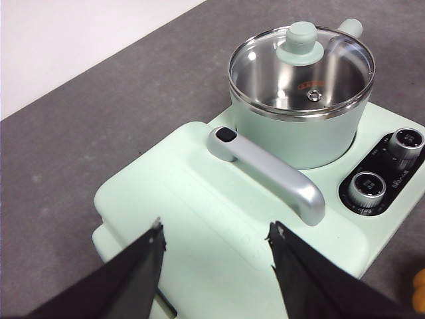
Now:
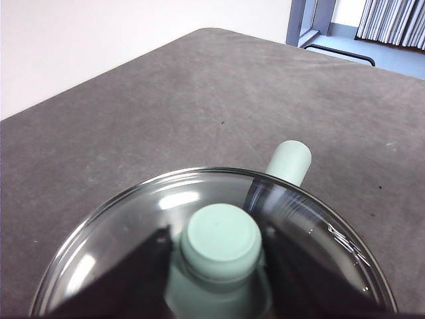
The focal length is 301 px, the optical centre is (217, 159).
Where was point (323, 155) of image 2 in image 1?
[387, 47]
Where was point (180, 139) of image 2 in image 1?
hidden
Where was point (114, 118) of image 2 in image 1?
[228, 25]
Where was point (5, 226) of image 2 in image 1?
[174, 85]
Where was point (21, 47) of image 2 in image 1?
out of view
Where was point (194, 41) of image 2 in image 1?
out of view
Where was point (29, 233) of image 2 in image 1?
[187, 88]
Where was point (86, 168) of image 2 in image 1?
[213, 56]
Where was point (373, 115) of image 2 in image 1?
out of view
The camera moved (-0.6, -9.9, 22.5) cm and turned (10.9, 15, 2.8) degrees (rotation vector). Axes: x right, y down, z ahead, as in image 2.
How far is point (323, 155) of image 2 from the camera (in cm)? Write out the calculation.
Same point in image 1: (387, 47)
Lens distortion: small
Without the rotation = (387, 47) rotated by (-10.9, -15, -2.8) degrees = (286, 111)
Shift in y = 111 − 155 = -44 px
Pixels from centre = 111 − 159 = -48 px
Depth = (focal length × move down − pixels from centre × move ahead) ÷ shift = (301 × (-9.9) − (-48) × 22.5) ÷ (-44) = (-2979.9 − (-1080)) ÷ (-44) = -1899.9 ÷ (-44) = 43.2 cm
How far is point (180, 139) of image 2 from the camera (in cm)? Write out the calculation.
Same point in image 1: hidden, so can't triangulate
Depth ≈ 45.3 cm
